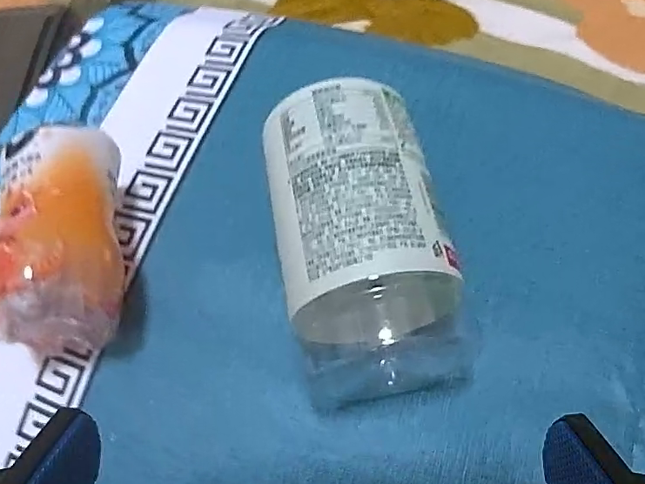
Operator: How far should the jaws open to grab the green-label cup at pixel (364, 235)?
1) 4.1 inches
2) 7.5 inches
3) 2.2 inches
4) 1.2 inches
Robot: 3
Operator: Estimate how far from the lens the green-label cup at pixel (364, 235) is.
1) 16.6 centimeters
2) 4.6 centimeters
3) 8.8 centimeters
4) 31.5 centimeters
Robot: 1
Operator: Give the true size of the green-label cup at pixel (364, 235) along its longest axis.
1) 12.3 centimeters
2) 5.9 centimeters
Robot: 1
